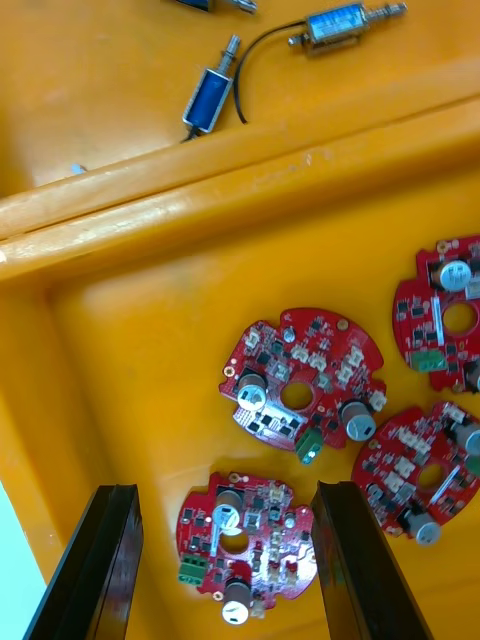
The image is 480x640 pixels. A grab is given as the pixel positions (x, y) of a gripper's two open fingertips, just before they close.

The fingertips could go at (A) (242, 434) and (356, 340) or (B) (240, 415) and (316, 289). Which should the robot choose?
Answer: B

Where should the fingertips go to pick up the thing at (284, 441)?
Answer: [[245, 418], [319, 289]]

